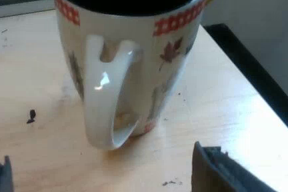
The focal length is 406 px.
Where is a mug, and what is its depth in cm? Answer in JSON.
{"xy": [130, 36], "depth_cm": 19.2}
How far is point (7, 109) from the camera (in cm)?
28.7
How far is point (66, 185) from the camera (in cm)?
23.8
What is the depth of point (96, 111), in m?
0.187
